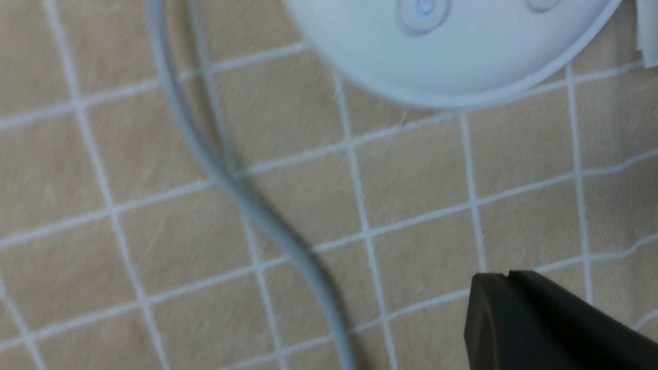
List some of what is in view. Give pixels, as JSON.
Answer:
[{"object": "blue-lit button", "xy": [423, 9]}]

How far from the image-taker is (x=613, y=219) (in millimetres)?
236

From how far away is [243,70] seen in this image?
7.48 inches

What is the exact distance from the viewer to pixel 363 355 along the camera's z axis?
0.233 m

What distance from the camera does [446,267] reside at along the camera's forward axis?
0.227 m

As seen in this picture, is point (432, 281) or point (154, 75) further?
point (432, 281)

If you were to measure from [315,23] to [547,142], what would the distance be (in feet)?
0.409

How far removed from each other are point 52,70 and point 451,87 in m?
0.154

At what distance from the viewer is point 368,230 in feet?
0.706

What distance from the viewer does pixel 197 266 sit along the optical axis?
0.206 meters

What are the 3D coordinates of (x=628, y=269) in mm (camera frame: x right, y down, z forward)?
(157, 41, 245)

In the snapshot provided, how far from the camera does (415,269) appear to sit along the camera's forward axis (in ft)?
0.737

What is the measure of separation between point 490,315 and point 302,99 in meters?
0.128

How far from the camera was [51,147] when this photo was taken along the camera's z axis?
18.5cm

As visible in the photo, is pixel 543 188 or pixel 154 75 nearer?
pixel 154 75

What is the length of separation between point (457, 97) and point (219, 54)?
3.77 inches

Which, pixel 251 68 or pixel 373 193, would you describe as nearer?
pixel 251 68

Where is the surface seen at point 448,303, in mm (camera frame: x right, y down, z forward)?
(59, 57, 233)
